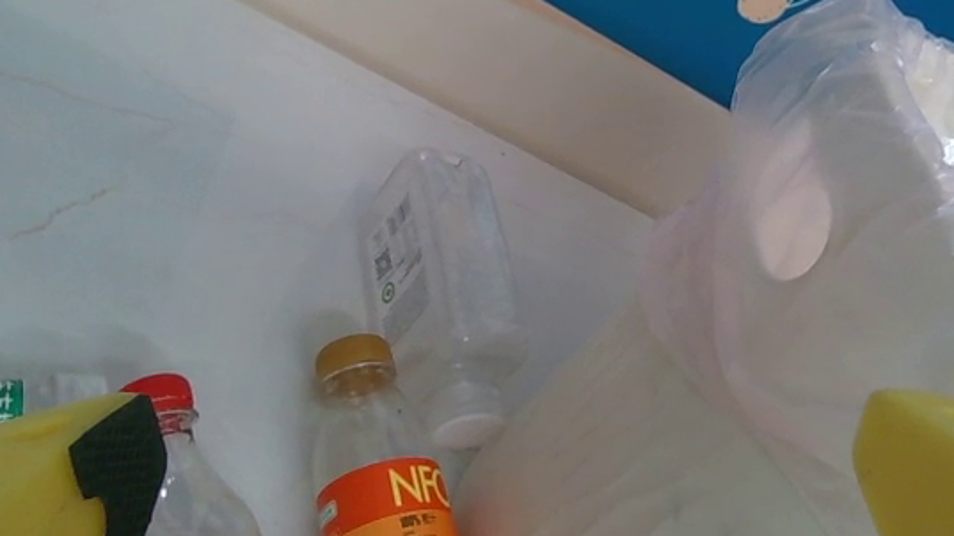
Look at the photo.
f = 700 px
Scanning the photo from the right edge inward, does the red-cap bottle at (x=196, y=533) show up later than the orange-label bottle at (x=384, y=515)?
yes
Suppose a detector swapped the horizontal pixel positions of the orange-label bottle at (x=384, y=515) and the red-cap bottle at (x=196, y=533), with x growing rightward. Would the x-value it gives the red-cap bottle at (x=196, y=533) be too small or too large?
too large
